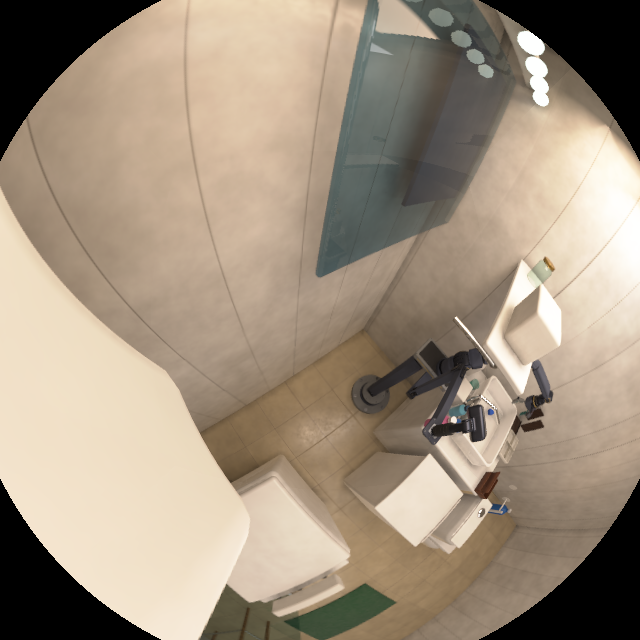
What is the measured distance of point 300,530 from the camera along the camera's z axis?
23.22 inches

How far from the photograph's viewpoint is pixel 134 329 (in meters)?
0.41

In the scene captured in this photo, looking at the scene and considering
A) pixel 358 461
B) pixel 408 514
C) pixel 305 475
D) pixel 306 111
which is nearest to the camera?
pixel 306 111

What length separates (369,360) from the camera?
6.589ft

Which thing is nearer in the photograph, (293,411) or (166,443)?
(166,443)

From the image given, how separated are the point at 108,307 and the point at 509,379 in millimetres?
940

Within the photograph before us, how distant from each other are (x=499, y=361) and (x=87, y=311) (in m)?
0.65

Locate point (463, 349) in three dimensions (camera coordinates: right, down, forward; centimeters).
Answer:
(97.5, 20.0, 122.8)

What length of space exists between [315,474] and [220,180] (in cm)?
188.5

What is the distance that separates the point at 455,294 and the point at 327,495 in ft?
5.80

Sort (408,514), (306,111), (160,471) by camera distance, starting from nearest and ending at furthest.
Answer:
(160,471) → (306,111) → (408,514)

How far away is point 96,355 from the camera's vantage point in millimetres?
75

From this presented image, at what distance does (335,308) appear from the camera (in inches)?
48.05

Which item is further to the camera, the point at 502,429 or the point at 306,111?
the point at 502,429

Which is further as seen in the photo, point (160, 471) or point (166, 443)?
point (166, 443)

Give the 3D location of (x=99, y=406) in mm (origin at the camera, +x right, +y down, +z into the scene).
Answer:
(-109, 43, 59)

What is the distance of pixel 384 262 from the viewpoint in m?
1.15

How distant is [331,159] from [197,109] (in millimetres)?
332

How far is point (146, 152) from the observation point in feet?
0.59

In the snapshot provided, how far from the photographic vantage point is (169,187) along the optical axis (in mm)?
257

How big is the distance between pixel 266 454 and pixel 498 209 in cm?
219.3

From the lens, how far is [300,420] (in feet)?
5.43

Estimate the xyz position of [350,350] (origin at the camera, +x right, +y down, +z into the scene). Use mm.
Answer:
(293, 293, 2038)
